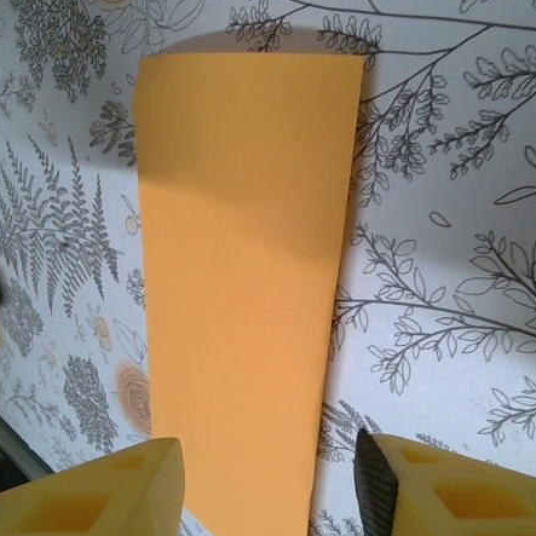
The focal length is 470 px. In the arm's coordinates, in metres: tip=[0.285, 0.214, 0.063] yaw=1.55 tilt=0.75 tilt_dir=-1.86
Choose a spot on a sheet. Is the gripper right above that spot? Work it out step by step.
Sheet: at (241, 265)
Where the gripper would land: (397, 367)
Offset right in the picture ≈ -0.057 m
Offset up in the picture ≈ 0.021 m
Picture right, in the arm's axes = (cos(yaw), sin(yaw)) = (cos(1.55), sin(1.55)) = (0.021, 1.000)
Picture up, in the arm's axes = (-sin(yaw), cos(yaw)) = (-1.000, 0.021)
Move = offset right · picture right + offset up · picture up = -0.057 · (0.021, 1.000) + 0.021 · (-1.000, 0.021) = (-0.022, -0.057) m
New position = tip + move = (0.285, 0.214) + (-0.022, -0.057) = (0.263, 0.157) m
Length of the move = √((-0.022)² + (-0.057)²) = 0.061 m
Lined up (within 0.02 m)? 0.061 ≥ 0.02, so no
